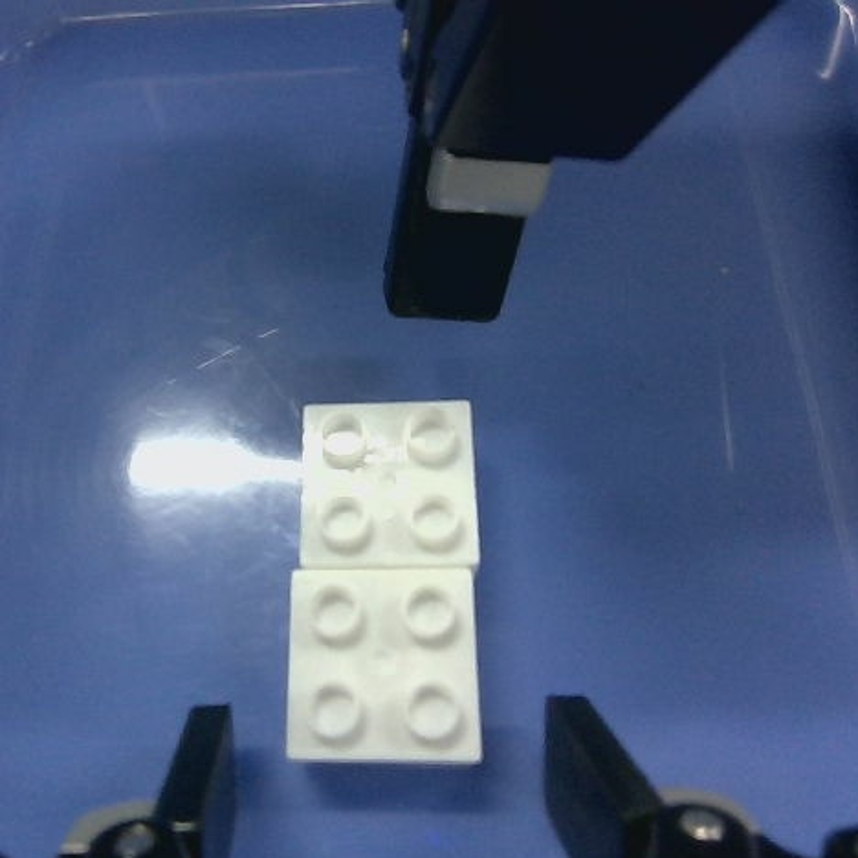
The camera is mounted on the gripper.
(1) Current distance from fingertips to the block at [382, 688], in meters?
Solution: approximately 0.027 meters
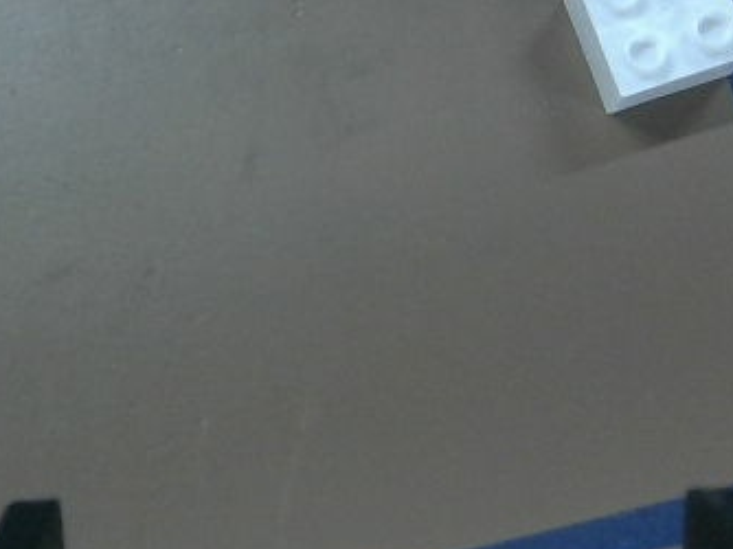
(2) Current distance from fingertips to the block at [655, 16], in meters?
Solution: approximately 0.138 meters
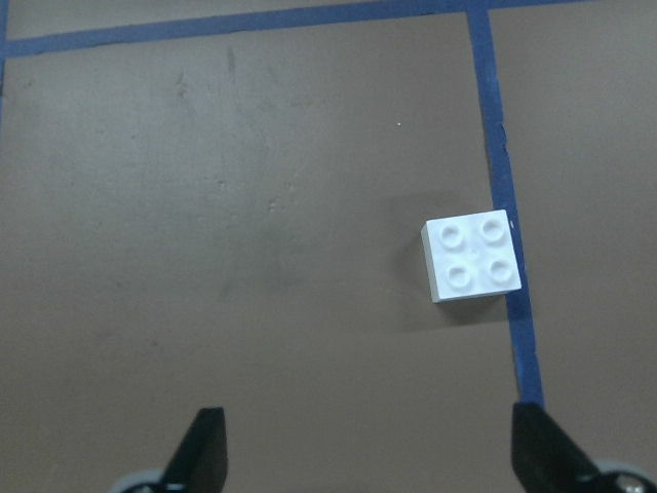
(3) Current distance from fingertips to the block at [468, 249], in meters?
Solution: approximately 0.076 meters
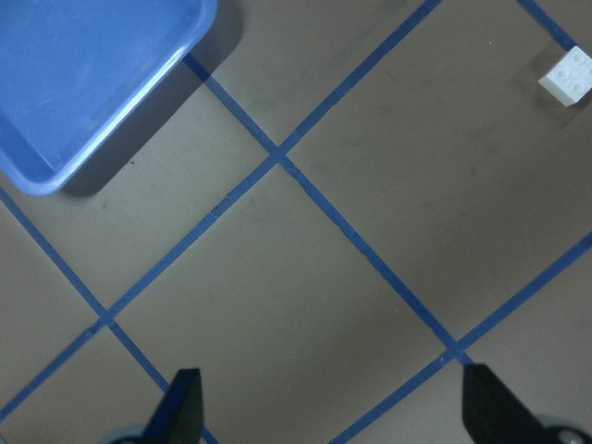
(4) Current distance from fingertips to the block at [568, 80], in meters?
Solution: approximately 0.317 meters
